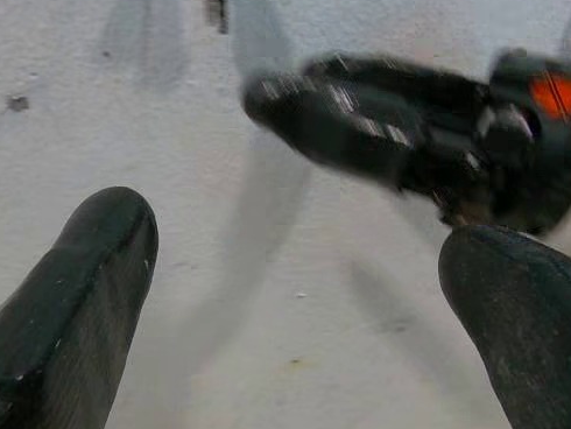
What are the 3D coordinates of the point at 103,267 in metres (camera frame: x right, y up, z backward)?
(-0.028, -0.008, -0.071)

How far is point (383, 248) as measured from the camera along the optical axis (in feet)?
0.901

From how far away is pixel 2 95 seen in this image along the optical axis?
0.181 meters

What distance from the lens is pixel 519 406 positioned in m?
0.078

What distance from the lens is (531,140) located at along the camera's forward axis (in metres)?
0.126

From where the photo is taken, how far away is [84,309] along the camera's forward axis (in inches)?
2.53

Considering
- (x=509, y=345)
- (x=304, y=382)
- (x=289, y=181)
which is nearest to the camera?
(x=509, y=345)

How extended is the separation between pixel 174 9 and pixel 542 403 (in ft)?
0.567

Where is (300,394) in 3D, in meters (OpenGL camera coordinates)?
(0.010, -0.122, -0.323)

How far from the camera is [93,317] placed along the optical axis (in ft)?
0.220

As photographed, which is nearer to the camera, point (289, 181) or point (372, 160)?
point (372, 160)

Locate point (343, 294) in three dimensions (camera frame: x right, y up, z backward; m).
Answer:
(0.034, -0.048, -0.285)

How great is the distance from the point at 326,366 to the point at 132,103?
211 mm

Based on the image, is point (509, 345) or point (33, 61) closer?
point (509, 345)

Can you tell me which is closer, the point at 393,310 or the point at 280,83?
the point at 280,83

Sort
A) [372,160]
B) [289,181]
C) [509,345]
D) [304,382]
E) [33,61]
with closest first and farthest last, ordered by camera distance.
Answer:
[509,345]
[372,160]
[33,61]
[289,181]
[304,382]

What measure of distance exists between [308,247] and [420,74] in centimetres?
13.0

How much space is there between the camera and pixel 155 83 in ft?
0.634

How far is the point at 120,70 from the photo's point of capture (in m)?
0.187

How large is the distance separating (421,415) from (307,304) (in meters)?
0.160

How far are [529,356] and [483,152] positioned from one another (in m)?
0.073

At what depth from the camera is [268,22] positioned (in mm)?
192

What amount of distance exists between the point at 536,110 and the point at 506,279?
0.066m
